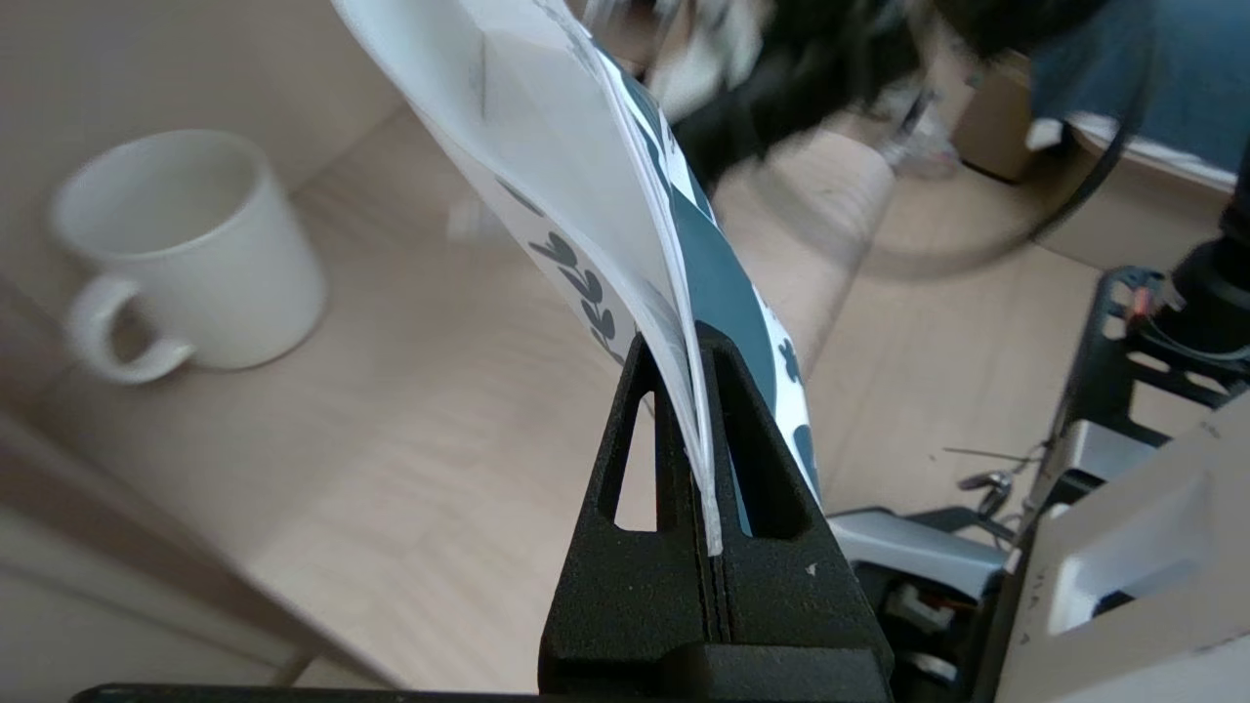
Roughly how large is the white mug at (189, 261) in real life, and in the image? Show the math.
Real size ≈ 12.7 cm
Edges: (171, 131), (205, 366)
Size in pixels = √((205 − 171)² + (366 − 131)²) = 237 px
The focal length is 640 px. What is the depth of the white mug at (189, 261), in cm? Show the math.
Distance = focal length × real size ÷ size in pixels = 640 × 12.7 ÷ 237 = 34.3 cm
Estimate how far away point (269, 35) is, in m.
0.389
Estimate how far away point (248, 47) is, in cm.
38.1
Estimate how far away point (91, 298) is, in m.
0.290
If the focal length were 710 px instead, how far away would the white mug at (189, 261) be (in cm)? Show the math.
Distance = focal length × real size ÷ size in pixels = 710 × 12.7 ÷ 237 = 38.0 cm
